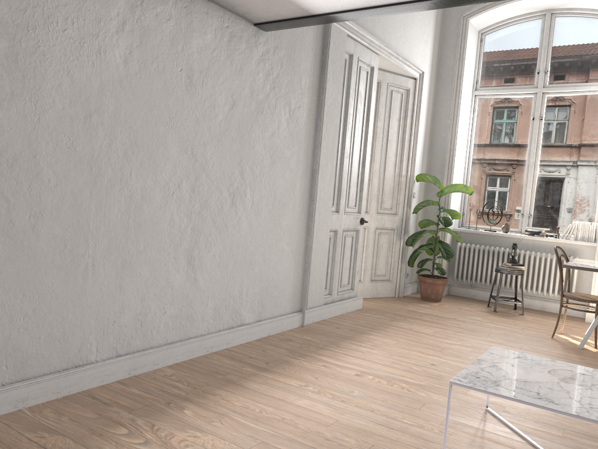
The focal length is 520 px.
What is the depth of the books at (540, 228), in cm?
678.8
